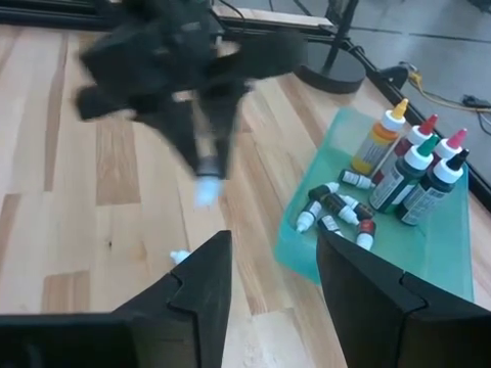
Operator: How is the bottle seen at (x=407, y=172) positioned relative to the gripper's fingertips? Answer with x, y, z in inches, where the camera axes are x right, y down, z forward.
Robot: (7.2, -1.4, 10.9)
